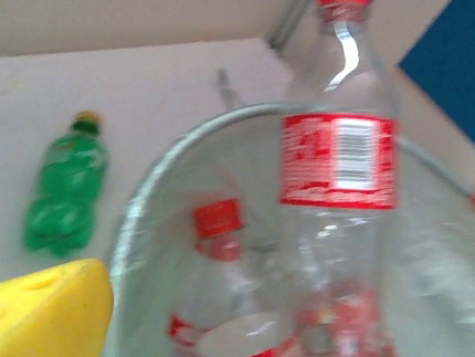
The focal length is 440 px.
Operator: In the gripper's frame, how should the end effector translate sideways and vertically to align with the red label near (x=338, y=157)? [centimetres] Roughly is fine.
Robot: Right 2 cm, down 4 cm
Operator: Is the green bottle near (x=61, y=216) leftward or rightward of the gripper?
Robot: Left
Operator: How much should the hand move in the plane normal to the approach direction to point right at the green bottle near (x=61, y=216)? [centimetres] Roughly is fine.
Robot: Left 21 cm, down 17 cm
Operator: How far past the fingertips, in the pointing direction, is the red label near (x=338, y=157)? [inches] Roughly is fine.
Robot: About 4 in
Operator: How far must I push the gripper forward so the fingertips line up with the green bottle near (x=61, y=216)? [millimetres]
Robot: About 235 mm
